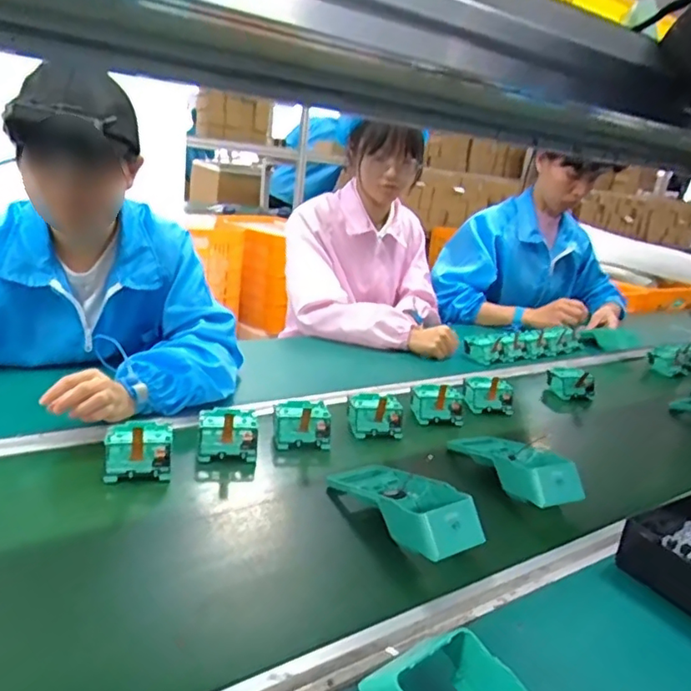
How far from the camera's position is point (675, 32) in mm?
485

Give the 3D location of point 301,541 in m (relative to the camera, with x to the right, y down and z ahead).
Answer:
(-0.047, 0.211, 0.631)

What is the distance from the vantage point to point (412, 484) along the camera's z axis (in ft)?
2.23

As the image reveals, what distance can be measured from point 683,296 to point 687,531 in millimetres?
1544

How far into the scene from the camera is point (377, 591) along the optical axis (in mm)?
578

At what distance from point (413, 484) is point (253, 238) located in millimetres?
1811

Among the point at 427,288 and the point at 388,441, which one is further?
the point at 427,288

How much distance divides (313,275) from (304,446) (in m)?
0.68

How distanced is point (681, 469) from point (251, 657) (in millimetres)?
850

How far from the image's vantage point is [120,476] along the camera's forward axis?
0.66 metres

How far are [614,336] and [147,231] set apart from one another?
106.0 centimetres

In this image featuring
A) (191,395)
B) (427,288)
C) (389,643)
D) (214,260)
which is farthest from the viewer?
(214,260)

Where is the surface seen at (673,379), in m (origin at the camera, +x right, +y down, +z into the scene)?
(0.702, 0.072, 1.251)

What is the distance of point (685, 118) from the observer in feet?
1.74

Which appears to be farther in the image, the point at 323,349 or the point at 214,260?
the point at 214,260

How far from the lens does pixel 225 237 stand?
232.5 cm

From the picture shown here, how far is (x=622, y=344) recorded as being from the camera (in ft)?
4.54

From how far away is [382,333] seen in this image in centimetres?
120.7

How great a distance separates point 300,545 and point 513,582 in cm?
22.1

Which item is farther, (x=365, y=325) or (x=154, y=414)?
(x=365, y=325)

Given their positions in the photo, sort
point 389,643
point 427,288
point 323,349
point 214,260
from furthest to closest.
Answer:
point 214,260, point 427,288, point 323,349, point 389,643

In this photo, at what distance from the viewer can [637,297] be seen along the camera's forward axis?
6.254 feet

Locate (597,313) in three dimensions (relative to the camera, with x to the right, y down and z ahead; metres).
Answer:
(0.658, -0.084, 1.530)
